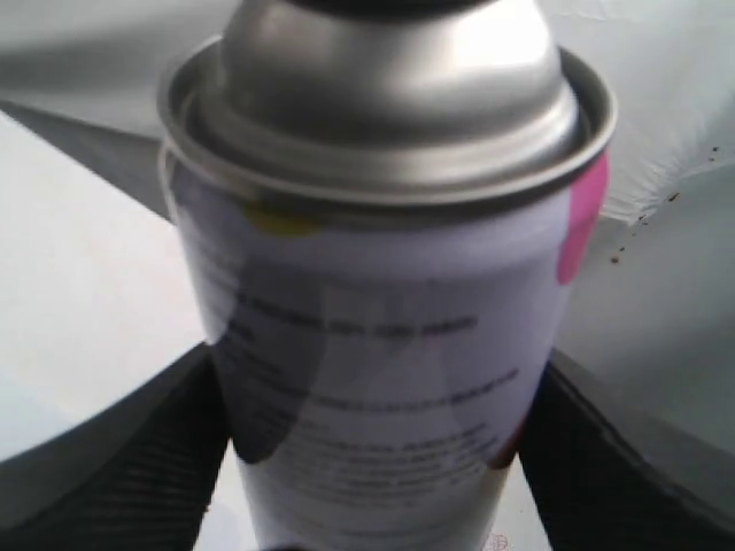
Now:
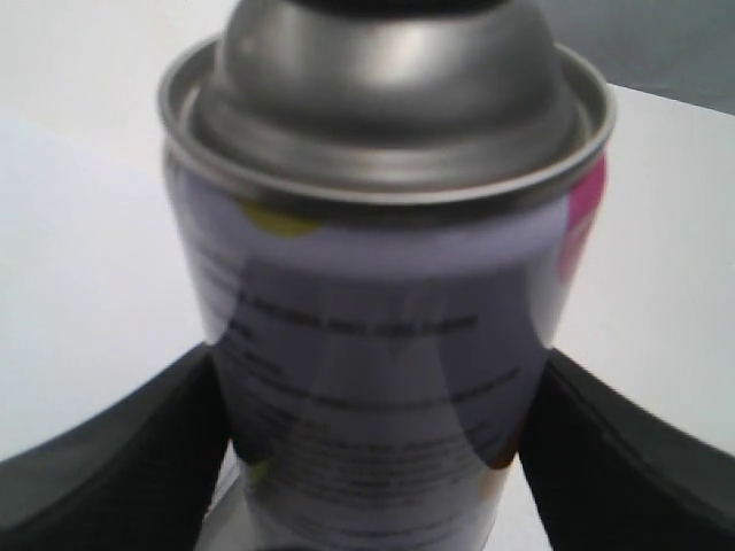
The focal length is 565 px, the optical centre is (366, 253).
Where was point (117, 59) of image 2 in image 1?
[70, 293]
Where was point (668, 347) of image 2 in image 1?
out of view
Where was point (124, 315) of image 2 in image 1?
out of view
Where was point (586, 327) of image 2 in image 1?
out of view
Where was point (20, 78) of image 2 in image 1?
out of view
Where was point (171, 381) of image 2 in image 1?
on the gripper
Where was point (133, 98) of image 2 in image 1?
[86, 343]
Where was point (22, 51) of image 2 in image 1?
out of view
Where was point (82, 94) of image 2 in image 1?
[46, 335]
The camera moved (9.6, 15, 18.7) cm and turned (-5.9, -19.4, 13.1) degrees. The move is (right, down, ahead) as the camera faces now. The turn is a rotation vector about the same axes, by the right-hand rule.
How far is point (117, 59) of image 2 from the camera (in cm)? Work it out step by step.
In image 1: (70, 293)
Lens distortion: small
Without the rotation = (70, 293) rotated by (5.9, 19.4, -13.1) degrees = (292, 272)
Shift in y = 272 - 59 = 213 px
Pixels from centre = 272 - 253 = 19 px
Depth = (focal length * move down - pixels from centre * move ahead) / shift = (565 * 15 - 19 * 18.7) / 213 = (8475 - 355.3) / 213 = 8119.7 / 213 = 38.1 cm
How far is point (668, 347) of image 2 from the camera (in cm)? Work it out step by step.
In image 1: out of view, so can't triangulate
Depth by eye: about 23.1 cm
